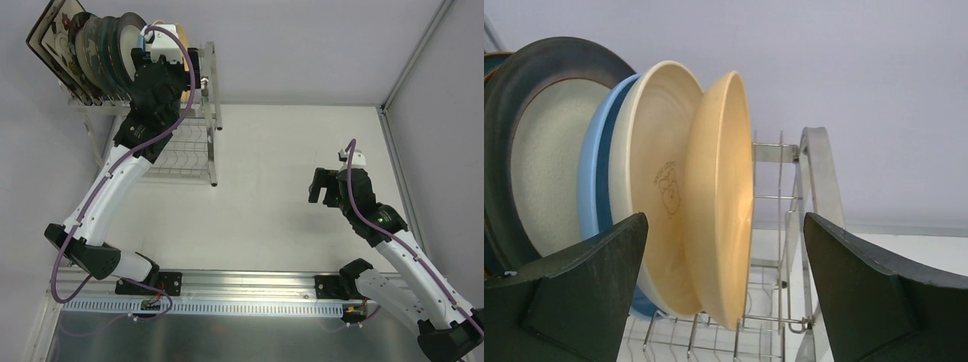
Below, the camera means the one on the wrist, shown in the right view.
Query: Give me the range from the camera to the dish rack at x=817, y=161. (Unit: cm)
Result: 26.2 cm
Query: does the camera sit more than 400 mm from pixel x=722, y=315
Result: nope
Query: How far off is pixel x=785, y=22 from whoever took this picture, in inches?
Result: 16.0 in
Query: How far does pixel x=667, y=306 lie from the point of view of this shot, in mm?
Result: 180 mm
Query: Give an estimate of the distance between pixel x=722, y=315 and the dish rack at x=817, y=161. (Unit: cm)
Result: 15.0 cm
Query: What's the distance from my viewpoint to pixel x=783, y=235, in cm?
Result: 68.5 cm
